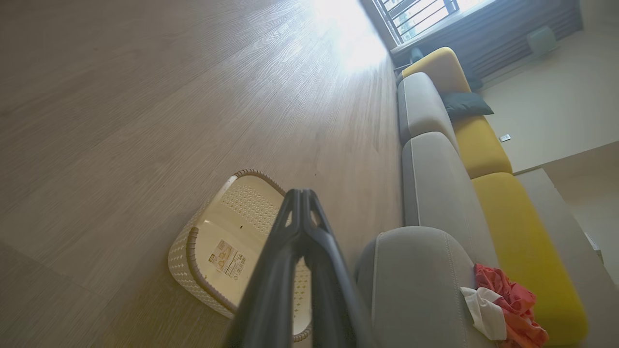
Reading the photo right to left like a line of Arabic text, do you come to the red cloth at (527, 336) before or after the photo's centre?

Before

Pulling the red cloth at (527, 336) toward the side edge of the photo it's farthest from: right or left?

Left

